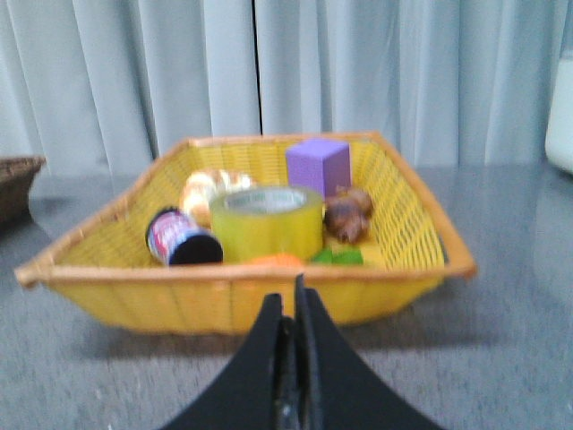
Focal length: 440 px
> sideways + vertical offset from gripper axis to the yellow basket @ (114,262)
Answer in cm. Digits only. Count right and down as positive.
[-14.5, 10.2]
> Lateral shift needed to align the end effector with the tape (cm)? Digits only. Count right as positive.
-2.6
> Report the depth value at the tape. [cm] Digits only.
38.3
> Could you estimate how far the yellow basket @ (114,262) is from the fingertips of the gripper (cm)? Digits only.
28.9
